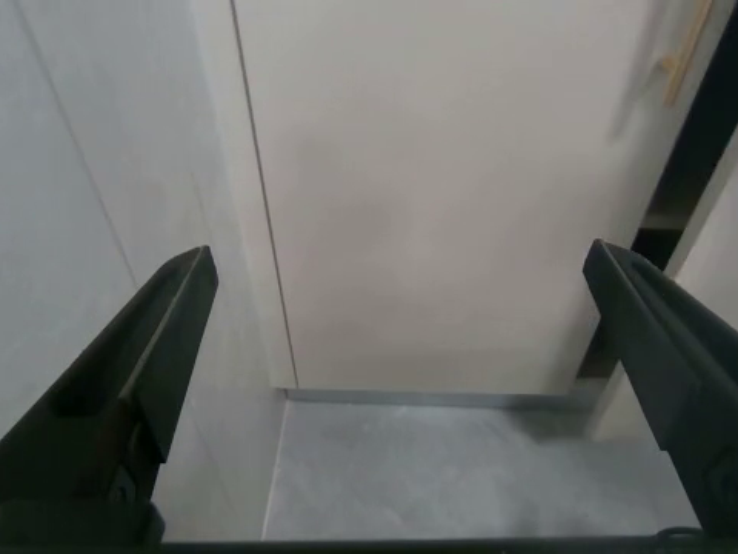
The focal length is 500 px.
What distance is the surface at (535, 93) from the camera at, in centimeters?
about 45.9 cm
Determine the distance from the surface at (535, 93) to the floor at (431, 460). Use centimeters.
about 58.6 cm
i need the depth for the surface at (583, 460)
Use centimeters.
about 81.9 cm
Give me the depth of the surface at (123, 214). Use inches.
about 13.1 in
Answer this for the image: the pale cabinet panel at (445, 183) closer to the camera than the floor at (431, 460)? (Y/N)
Y
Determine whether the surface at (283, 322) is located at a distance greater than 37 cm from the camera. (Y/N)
Y
